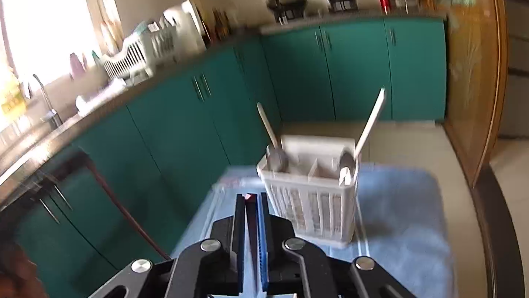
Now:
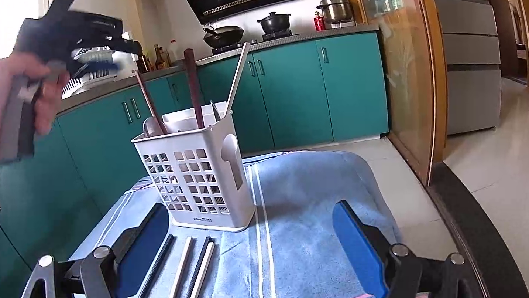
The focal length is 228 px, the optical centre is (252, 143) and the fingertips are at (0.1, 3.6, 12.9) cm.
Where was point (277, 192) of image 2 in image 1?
[372, 211]
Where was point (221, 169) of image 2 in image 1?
[349, 210]
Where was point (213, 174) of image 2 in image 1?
[342, 212]
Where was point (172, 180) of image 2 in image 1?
[296, 205]
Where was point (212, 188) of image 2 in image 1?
[335, 219]
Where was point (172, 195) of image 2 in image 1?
[289, 213]
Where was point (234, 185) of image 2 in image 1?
[350, 214]
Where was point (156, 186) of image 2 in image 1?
[273, 203]
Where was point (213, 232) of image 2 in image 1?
[321, 245]
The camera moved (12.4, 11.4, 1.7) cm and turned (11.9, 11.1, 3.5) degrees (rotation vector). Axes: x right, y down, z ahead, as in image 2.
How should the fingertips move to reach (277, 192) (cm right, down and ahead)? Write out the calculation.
In image 1: (372, 211)
Lens distortion: too large to triangulate
Depth by eye ≈ 36.0 cm
Right of the camera = (x - centre x) × depth / focal length = (277 - 252) × 36.0 / 228 = 3.9 cm
Down from the camera = (y - centre y) × depth / focal length = (192 - 143) × 36.0 / 228 = 7.7 cm
Offset = (right, down, depth) - fingertips = (3.9, 7.7, 36.0) - (0.1, 3.6, 12.9) = (3.8, 4.1, 23.1) cm
Between the fingers? no
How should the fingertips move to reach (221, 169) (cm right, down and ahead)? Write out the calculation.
In image 1: (349, 210)
Lens distortion: too large to triangulate
Depth by eye ≈ 26.9 cm
Right of the camera = (x - centre x) × depth / focal length = (221 - 252) × 26.9 / 228 = -3.7 cm
Down from the camera = (y - centre y) × depth / focal length = (169 - 143) × 26.9 / 228 = 3.1 cm
Offset = (right, down, depth) - fingertips = (-3.7, 3.1, 26.9) - (0.1, 3.6, 12.9) = (-3.8, -0.5, 14.0) cm
Between the fingers? no
